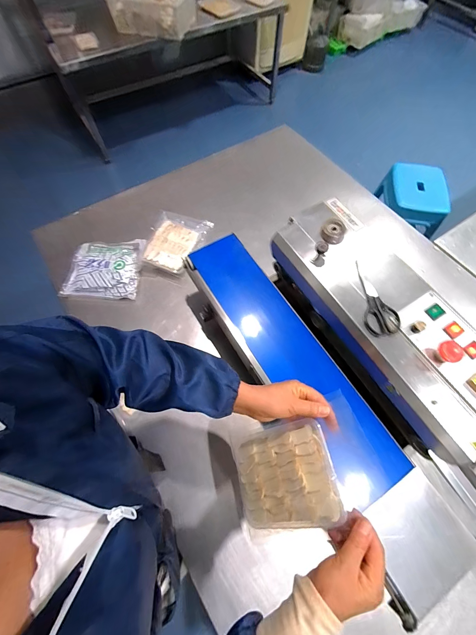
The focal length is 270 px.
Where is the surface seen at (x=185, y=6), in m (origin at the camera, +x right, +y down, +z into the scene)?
(-0.288, -1.702, 1.475)

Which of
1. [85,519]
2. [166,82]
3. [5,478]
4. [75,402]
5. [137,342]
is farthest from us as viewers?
[166,82]

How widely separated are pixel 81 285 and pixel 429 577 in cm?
95.7

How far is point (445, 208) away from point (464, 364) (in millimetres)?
1131

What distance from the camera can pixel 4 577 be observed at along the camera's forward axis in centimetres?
18.0

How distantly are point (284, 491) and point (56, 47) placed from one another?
9.048ft

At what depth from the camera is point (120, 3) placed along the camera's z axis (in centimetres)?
150.6

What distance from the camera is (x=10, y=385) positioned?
226 millimetres

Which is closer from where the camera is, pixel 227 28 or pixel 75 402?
pixel 75 402

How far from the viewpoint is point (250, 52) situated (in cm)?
202.1

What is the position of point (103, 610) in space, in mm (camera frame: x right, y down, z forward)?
(-104, 227, 209)

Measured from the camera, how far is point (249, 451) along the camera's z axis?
1.519 ft

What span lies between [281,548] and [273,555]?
2.0 centimetres

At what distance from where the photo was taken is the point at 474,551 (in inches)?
16.72

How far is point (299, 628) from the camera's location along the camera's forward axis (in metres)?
0.286

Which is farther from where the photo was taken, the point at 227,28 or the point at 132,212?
the point at 227,28

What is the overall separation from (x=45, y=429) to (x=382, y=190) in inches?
66.85

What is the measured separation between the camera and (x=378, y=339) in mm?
479

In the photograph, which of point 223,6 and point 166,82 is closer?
point 223,6

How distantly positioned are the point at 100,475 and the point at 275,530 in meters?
0.302

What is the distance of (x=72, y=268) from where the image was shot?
2.610ft

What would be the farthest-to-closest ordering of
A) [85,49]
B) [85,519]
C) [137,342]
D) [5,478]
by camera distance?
[85,49] → [137,342] → [85,519] → [5,478]

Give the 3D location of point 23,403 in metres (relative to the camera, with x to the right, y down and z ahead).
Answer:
(-0.185, 0.074, 0.232)
